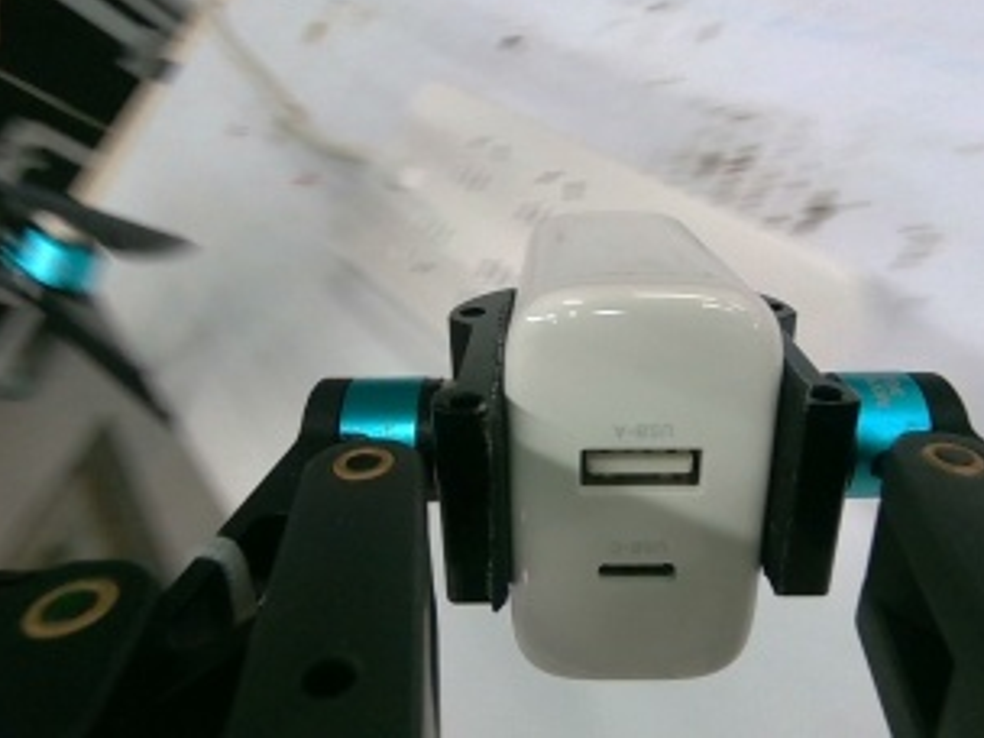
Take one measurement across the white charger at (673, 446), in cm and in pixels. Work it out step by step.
Physical size ≈ 3.2 cm
Edges: (513, 446), (771, 446)
Size in the image = 771 − 513 = 258 px
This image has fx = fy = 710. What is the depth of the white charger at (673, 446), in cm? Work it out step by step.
Distance from the camera = focal length × physical size ÷ size in the image = 710 × 3.2 ÷ 258 = 8.8 cm
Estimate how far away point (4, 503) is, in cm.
175.0
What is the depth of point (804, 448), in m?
0.082
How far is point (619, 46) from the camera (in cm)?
29.7
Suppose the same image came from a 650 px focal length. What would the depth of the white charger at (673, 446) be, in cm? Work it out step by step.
Distance from the camera = focal length × physical size ÷ size in the image = 650 × 3.2 ÷ 258 = 8.1 cm
